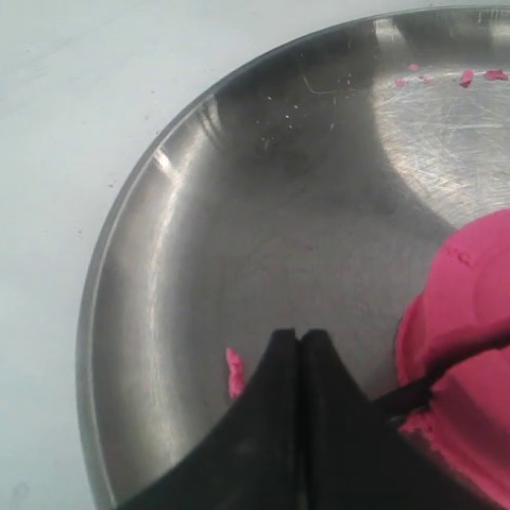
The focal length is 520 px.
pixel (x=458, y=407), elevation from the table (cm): 2.0
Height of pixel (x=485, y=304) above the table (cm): 2.8
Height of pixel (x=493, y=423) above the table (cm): 2.5
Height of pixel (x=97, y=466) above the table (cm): 0.0
